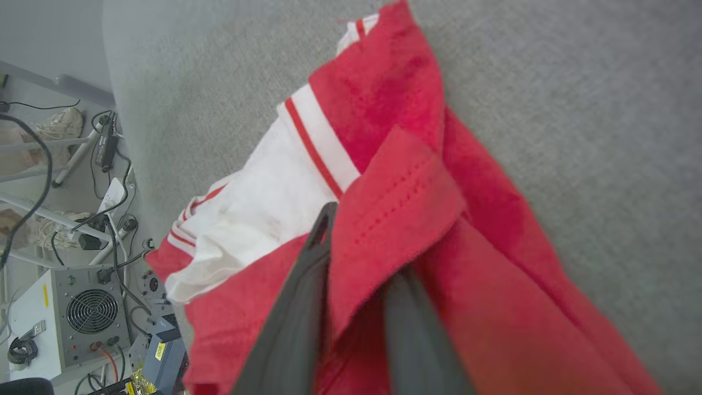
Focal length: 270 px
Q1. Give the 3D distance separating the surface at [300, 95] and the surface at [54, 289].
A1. It's about 91.2cm.

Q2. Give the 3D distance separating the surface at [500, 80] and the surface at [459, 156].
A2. It's about 3.4cm.

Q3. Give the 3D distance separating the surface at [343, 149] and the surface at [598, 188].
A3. It's about 8.7cm.

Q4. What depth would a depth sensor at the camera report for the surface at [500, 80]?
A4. It's about 10.1cm away.

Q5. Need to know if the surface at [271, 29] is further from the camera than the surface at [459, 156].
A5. yes

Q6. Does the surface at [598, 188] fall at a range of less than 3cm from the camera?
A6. no

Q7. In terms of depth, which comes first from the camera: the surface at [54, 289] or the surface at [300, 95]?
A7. I'd say the surface at [300, 95].

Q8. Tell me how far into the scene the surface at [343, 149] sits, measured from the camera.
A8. About 10.1cm from the camera.

